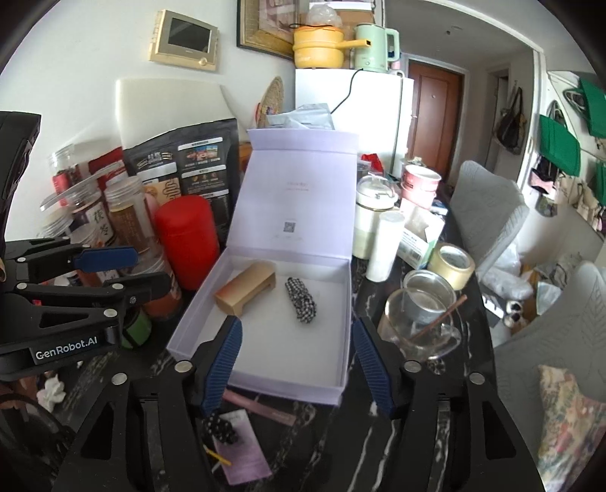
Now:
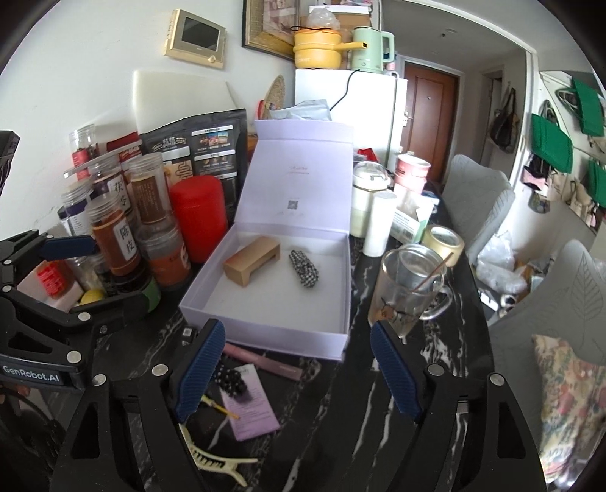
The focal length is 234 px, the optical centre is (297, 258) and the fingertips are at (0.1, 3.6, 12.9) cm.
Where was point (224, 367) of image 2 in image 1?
[215, 416]
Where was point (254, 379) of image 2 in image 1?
[246, 426]
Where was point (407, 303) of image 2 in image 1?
[412, 341]
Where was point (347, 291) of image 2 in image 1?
[347, 325]
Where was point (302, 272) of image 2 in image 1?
[299, 306]
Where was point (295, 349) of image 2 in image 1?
[289, 392]
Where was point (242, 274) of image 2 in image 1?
[233, 308]
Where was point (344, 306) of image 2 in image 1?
[343, 343]
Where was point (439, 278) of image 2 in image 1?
[449, 321]
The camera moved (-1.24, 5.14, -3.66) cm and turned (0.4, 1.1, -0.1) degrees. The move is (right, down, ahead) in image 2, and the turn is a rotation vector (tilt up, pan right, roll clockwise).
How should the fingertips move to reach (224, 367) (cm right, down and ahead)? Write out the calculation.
Match in image 1: (215, 416)
Lens distortion: too large to triangulate
Depth by eye ~ 26.6 cm
Right of the camera ~ -9.4 cm
Down from the camera ~ 14.0 cm
Offset = (right, down, depth) - fingertips = (-9.4, 14.0, 26.6) - (0.1, 3.6, 12.9) = (-9.5, 10.4, 13.7) cm
Between the fingers? no
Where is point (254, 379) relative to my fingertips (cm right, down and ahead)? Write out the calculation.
Match in image 1: (246, 426)
Lens distortion: too large to triangulate
Depth by eye ~ 24.7 cm
Right of the camera ~ -5.2 cm
Down from the camera ~ 14.3 cm
Offset = (right, down, depth) - fingertips = (-5.2, 14.3, 24.7) - (0.1, 3.6, 12.9) = (-5.3, 10.7, 11.8) cm
Between the fingers? no
